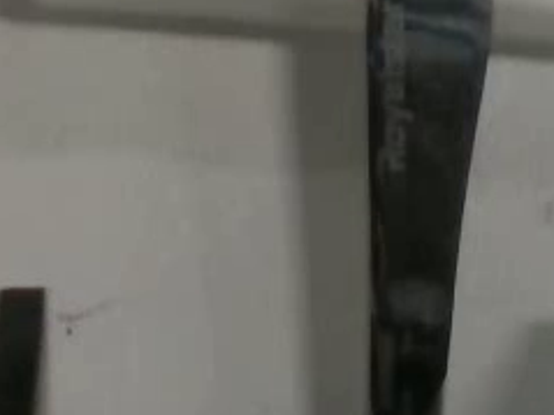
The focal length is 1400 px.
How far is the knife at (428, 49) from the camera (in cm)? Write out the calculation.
Physical span ≈ 1.6 cm
Endpoints: (366, 48), (487, 51)
Span in the image = √((487 - 366)² + (51 - 48)²) = 121 px
Distance = focal length × physical span / span in the image = 1400 × 1.6 / 121 = 18.5 cm
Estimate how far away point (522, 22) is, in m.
0.206
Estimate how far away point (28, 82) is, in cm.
21.4
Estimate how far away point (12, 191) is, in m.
0.212
